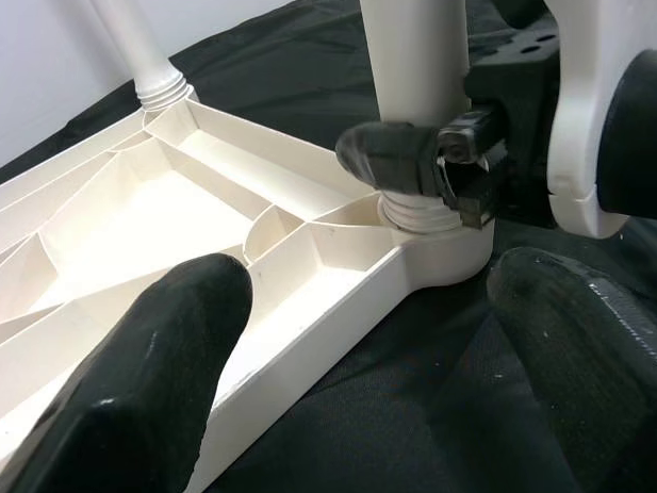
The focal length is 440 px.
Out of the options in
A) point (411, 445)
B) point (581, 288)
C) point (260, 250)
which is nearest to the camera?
point (581, 288)

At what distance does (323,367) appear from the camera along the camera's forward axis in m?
0.194

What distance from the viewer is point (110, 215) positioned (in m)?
0.350

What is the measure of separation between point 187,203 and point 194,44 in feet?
1.192

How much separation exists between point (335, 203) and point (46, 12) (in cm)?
43.4

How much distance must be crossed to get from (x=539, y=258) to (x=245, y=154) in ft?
1.007

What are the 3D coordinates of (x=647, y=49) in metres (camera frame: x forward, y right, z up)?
(0.111, 0.082, 0.051)

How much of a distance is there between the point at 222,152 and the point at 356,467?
0.285 metres

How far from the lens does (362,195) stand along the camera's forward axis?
0.865ft

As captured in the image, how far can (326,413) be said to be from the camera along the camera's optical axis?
0.613 ft

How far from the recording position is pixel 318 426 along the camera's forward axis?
0.603 ft

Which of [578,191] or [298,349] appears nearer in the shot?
[578,191]

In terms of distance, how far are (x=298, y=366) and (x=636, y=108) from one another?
0.142 meters

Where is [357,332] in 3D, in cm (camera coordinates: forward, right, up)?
(20.0, 1.3, -4.0)

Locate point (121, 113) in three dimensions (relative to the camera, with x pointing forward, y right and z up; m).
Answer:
(0.492, -0.232, 0.150)

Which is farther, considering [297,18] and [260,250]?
[297,18]

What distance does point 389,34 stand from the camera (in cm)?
15.5

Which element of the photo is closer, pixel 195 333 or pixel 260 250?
pixel 195 333

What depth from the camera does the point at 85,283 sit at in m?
0.291

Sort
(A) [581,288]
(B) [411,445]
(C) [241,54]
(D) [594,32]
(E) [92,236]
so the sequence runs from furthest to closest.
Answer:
1. (C) [241,54]
2. (E) [92,236]
3. (B) [411,445]
4. (D) [594,32]
5. (A) [581,288]

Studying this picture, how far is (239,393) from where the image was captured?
0.163m

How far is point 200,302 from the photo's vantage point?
0.252ft

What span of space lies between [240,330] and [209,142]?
1.095 ft
